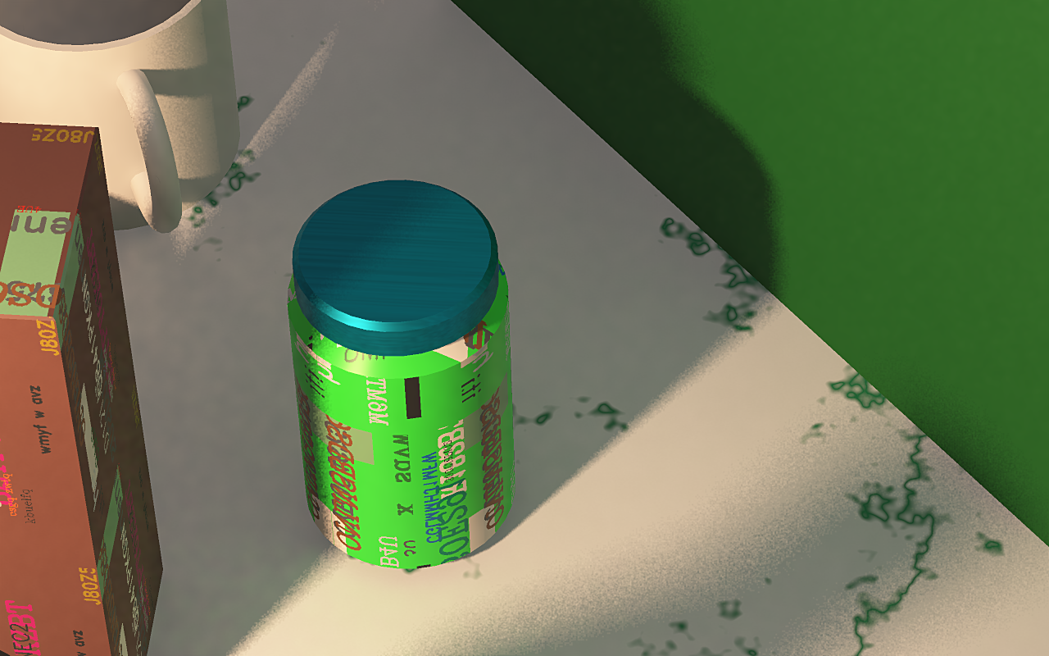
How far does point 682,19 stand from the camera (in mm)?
1280

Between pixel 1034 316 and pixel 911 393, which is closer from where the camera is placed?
pixel 1034 316

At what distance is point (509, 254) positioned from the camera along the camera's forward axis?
1.336 metres

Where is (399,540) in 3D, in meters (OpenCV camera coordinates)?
(-0.039, 0.066, 1.230)

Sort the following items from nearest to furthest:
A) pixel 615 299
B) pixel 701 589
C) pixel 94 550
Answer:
pixel 94 550
pixel 701 589
pixel 615 299

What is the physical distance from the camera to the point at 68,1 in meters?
1.379

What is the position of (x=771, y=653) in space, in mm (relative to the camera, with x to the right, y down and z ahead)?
(76, 101, 1223)

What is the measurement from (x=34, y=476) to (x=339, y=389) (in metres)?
0.117

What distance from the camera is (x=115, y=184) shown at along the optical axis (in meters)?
1.330

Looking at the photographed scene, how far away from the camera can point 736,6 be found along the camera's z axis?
124.6cm

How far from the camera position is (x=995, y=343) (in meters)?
1.214

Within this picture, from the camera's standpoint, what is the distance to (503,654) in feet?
4.019

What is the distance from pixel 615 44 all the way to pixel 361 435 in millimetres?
201

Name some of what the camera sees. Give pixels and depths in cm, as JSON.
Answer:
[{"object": "jar", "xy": [402, 373], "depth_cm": 117.1}]

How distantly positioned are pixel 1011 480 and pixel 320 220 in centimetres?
23.7

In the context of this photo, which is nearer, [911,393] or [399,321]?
[399,321]

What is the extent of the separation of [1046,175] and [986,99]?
0.094 feet

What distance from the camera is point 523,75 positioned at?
139.2 cm
